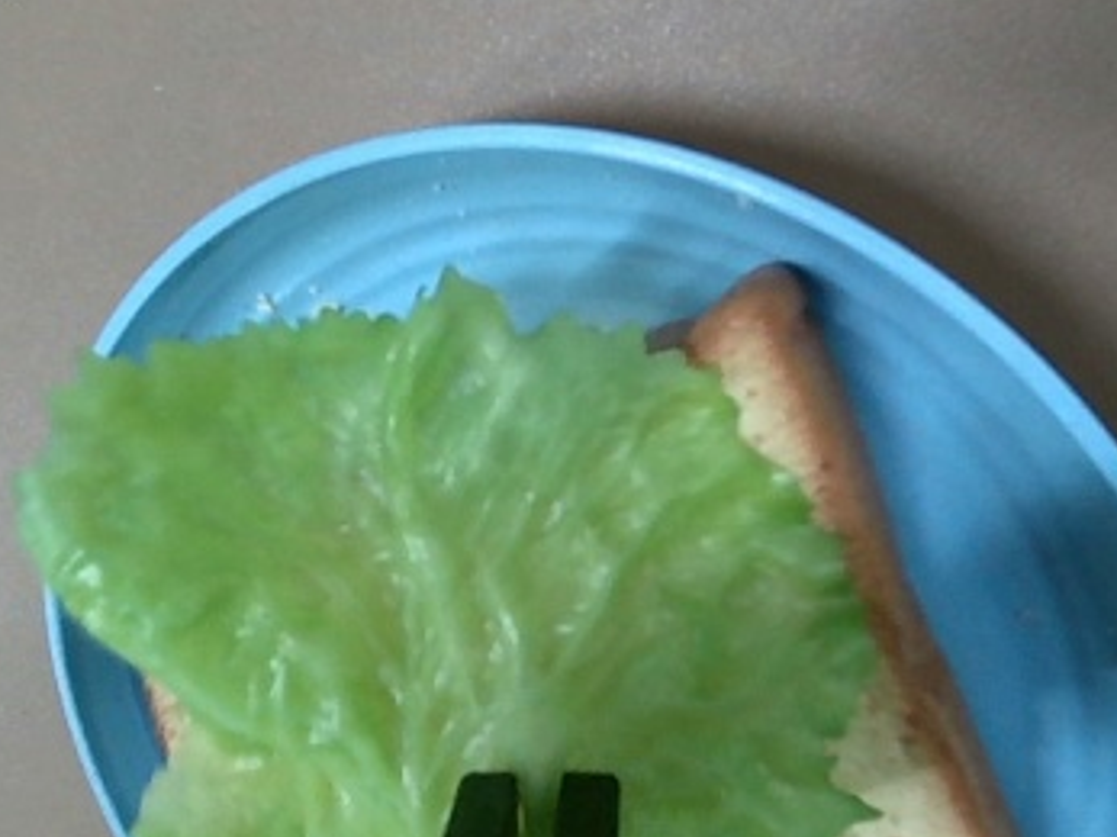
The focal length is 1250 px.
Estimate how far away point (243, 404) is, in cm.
16.8
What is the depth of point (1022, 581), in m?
0.174
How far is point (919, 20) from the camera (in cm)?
16.6
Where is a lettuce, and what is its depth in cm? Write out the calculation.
Pixel: (436, 542)
Endpoints: (79, 618), (844, 575)
Apparent size = sqrt((844 - 79)^2 + (618 - 575)^2) = 766 px
Real size: about 10.4 cm
Depth = focal length * real size / apparent size = 1250 * 10.4 / 766 = 17.0 cm
